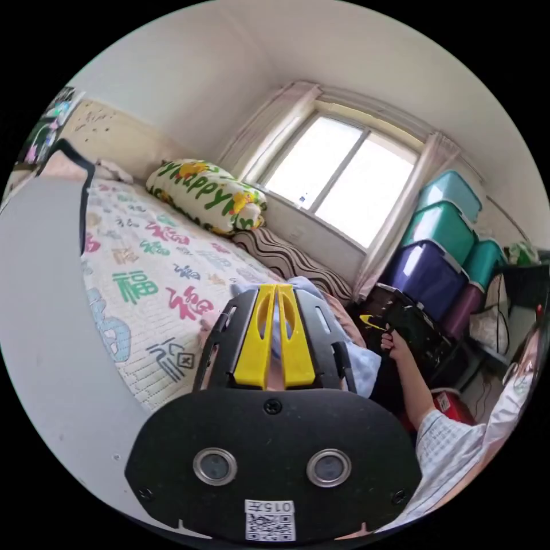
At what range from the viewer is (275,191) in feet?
6.232

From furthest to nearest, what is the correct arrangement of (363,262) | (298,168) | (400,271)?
(298,168)
(363,262)
(400,271)

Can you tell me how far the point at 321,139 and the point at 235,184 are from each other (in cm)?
156.8

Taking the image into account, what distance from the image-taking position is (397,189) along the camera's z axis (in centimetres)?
139.2

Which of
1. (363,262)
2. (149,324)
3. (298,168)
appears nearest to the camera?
(149,324)

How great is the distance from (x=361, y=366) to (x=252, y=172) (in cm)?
218.9

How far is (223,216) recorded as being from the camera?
3.730 feet

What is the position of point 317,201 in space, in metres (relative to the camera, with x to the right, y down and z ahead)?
(0.469, -0.914, 1.710)

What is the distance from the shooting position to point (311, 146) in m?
1.715

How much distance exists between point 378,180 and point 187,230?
2.047 meters

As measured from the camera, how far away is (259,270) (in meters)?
1.011

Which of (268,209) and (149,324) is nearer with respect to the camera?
(149,324)

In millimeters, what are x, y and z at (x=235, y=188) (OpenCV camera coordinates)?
(-332, -732, 1140)

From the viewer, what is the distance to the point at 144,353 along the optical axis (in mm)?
191

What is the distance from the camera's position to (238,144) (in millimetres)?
1625

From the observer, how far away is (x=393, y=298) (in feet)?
2.500

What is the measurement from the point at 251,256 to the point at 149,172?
5.607ft

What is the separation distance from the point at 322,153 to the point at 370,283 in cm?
177.8

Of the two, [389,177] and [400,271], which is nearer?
[400,271]

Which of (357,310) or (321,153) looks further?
(321,153)

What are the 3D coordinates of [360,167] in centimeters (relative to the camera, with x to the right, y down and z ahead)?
(101.8, -138.9, 152.2)

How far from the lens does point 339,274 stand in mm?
1477

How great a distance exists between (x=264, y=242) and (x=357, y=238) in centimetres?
102.8
